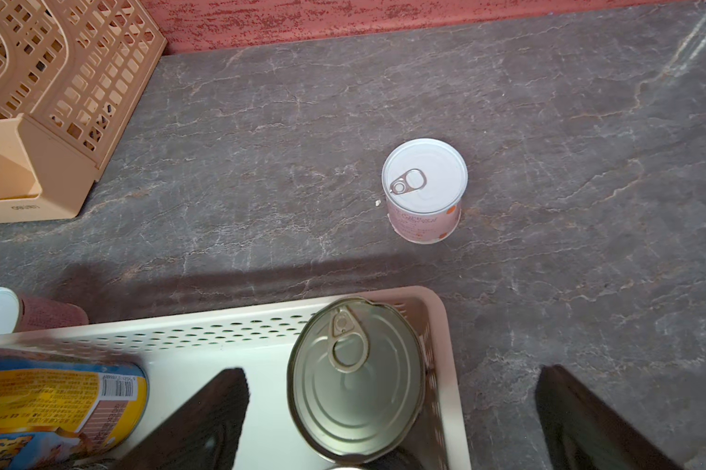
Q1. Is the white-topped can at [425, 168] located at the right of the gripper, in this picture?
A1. yes

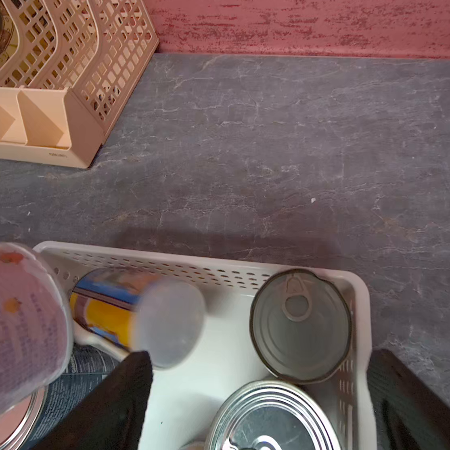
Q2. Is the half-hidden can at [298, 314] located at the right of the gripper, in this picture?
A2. yes

